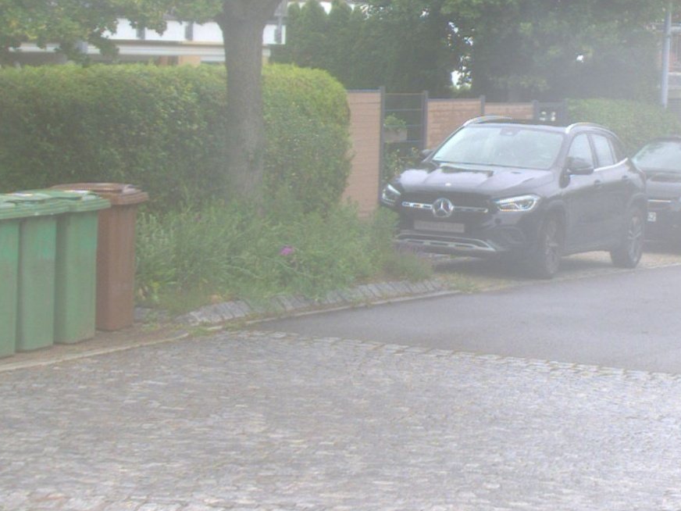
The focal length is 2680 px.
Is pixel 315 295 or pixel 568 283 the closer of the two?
pixel 315 295

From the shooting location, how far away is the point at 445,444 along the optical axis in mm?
14449

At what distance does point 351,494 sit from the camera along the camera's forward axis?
12192mm

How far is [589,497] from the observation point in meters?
12.4

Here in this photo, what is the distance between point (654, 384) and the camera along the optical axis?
1848 cm

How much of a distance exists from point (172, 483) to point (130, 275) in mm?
7166

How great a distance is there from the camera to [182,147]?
1061 inches

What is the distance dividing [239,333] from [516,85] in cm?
2263

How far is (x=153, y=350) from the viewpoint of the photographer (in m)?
18.8

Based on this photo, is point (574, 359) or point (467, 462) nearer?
point (467, 462)

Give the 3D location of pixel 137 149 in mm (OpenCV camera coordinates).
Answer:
(-1986, -1030, 26244)

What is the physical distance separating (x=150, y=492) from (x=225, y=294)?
865 centimetres

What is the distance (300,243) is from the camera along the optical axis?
2273 cm

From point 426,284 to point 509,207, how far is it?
3057 mm

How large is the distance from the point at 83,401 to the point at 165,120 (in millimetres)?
11093

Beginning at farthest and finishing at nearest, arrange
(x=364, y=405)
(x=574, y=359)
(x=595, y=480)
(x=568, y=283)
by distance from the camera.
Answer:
1. (x=568, y=283)
2. (x=574, y=359)
3. (x=364, y=405)
4. (x=595, y=480)

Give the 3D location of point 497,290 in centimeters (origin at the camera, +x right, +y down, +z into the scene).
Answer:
(150, 33, 2541)

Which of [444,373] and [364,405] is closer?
[364,405]

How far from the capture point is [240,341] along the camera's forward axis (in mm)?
19431

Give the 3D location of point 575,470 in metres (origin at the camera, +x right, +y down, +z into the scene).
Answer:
(1.17, 1.07, 13.39)

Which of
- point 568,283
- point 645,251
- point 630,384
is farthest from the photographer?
point 645,251

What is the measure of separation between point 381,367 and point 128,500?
659 cm

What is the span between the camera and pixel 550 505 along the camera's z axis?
1197 centimetres
